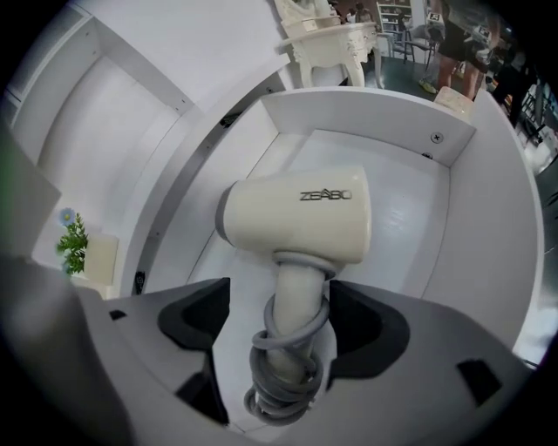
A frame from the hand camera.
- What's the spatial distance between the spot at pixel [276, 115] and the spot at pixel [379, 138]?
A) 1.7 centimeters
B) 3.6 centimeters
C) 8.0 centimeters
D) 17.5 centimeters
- D
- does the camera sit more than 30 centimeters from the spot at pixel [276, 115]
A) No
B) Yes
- A
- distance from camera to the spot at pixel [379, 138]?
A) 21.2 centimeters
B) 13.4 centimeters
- B
